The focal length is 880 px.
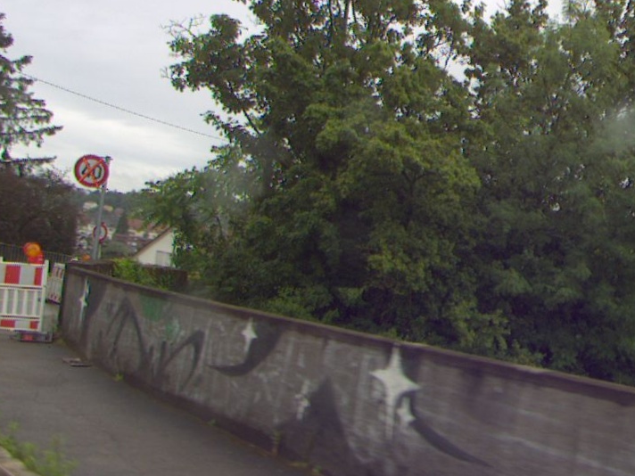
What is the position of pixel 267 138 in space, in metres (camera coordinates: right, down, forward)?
(-1.22, -2.52, 24.72)

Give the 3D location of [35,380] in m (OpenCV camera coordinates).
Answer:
(-2.81, 1.44, 9.97)

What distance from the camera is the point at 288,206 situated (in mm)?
21266

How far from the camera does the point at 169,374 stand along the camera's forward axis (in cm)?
900

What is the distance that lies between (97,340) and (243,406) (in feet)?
13.6

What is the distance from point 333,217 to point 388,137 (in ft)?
12.8

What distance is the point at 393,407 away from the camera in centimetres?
590

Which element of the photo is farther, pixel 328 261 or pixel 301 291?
pixel 328 261

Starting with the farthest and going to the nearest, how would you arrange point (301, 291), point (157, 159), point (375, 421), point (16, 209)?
point (16, 209)
point (301, 291)
point (157, 159)
point (375, 421)

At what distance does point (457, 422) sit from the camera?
5331 mm

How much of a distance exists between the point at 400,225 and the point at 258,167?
16.6ft

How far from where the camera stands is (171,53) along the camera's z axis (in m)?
24.3

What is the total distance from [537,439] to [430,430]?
89 cm

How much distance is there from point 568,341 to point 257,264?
7.56 metres

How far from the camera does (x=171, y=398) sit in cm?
890

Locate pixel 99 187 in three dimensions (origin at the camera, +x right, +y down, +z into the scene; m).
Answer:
(-3.88, -0.87, 17.90)

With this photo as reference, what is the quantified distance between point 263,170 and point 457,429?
1845 centimetres

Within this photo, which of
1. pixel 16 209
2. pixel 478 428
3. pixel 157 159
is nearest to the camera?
pixel 478 428

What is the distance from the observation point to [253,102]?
23513 millimetres

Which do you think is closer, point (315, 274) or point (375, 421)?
point (375, 421)

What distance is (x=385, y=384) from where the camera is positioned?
235 inches

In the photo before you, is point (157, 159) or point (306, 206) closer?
point (157, 159)

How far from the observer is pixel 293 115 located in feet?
69.5
